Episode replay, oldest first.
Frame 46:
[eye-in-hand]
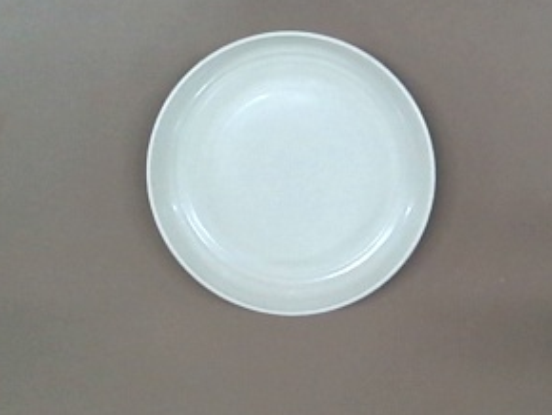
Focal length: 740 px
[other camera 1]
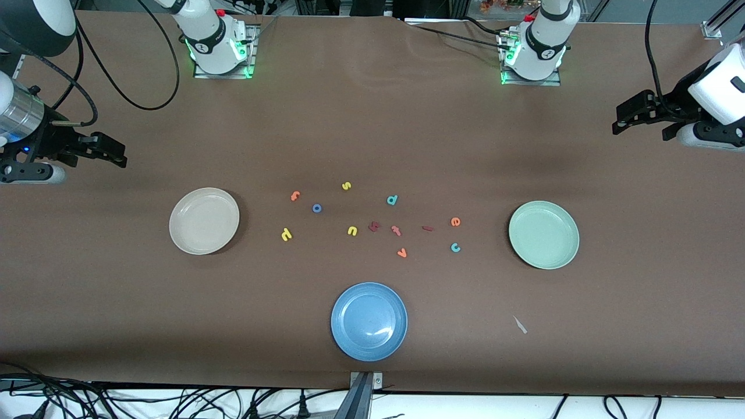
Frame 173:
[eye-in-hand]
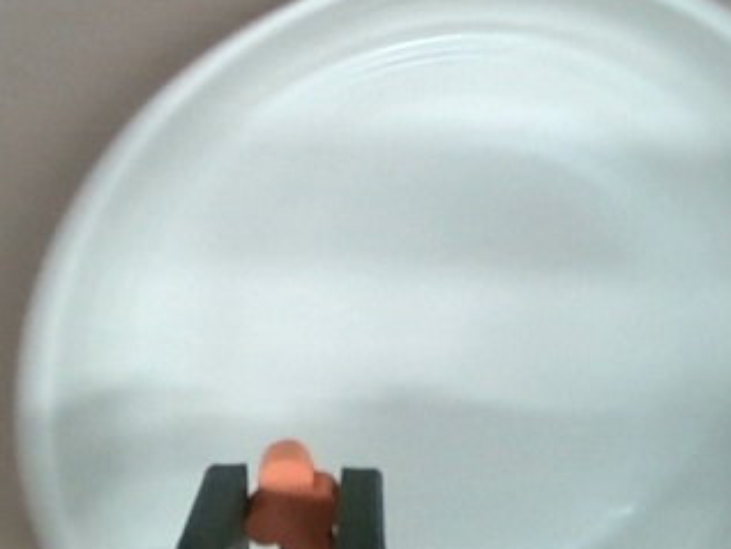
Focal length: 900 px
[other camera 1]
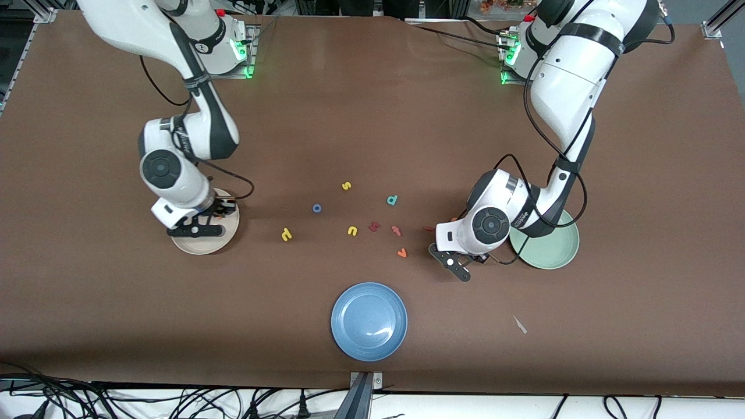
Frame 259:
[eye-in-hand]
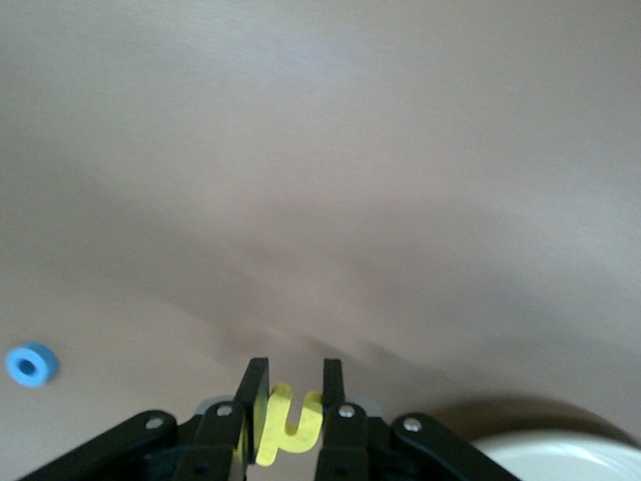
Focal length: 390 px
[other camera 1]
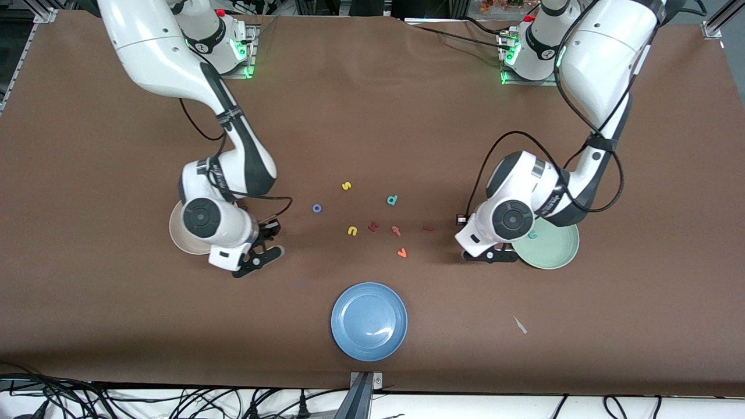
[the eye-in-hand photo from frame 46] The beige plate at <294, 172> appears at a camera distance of 52.8 cm.
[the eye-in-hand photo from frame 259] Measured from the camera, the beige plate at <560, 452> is 19.9 cm away.
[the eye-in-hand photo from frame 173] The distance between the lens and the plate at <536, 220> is 21.0 cm.
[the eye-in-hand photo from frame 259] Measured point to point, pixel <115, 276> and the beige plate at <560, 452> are 25.5 cm apart.
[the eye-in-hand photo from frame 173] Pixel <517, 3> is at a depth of 18.4 cm.
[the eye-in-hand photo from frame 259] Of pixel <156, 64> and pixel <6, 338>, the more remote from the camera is pixel <6, 338>.
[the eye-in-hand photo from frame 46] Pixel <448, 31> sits 50.3 cm from the camera.
